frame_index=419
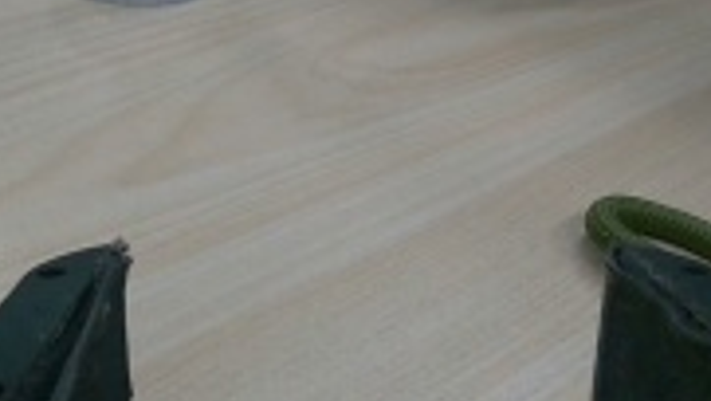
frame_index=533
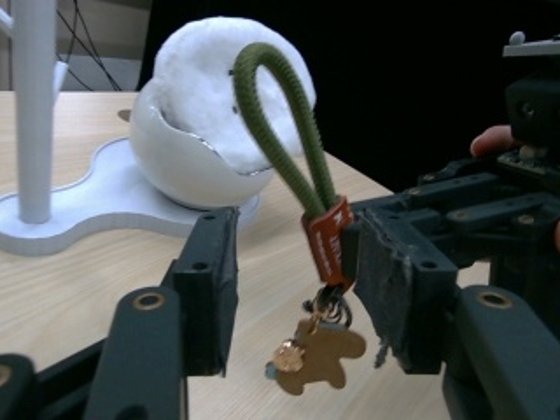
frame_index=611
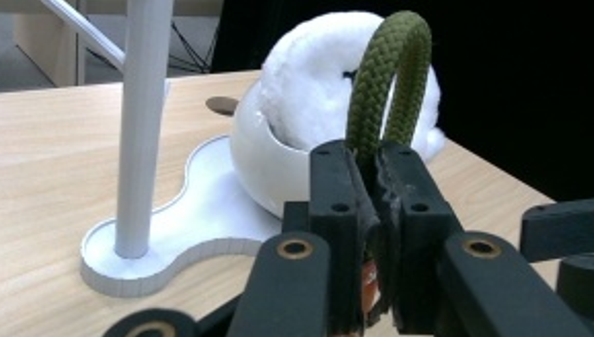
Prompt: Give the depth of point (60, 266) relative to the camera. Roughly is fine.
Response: 11 inches

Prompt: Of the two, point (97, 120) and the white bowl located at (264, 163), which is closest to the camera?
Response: the white bowl located at (264, 163)

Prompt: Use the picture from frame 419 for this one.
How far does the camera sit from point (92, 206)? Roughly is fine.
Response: 8 inches

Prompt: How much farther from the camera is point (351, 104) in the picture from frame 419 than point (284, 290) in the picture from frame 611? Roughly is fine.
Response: 7 inches

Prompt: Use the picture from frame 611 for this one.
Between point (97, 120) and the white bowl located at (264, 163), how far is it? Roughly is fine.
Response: 8 inches

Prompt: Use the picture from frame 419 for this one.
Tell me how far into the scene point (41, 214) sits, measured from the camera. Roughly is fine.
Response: 8 inches

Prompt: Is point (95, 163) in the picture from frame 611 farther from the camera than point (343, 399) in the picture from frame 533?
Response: yes

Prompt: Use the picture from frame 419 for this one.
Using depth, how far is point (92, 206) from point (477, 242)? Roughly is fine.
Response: 4 inches

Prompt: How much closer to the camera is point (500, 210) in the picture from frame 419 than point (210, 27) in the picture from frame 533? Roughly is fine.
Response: 3 inches

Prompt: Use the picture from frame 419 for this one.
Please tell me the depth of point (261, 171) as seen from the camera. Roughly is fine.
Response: 9 inches

